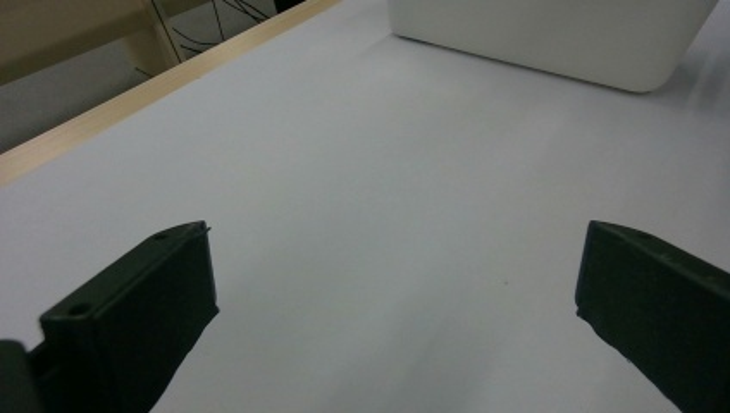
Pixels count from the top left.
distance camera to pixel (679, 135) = 10.8in
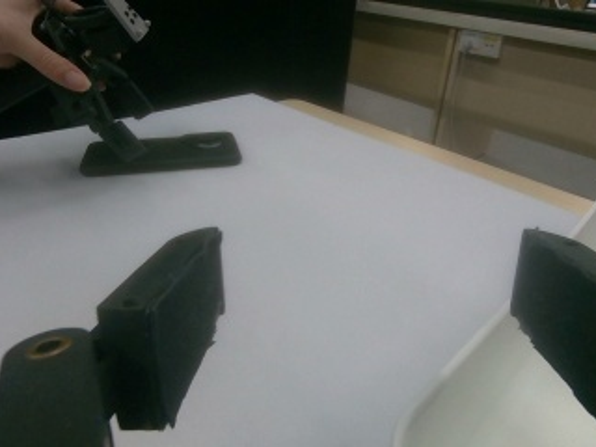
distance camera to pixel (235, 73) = 55.6in
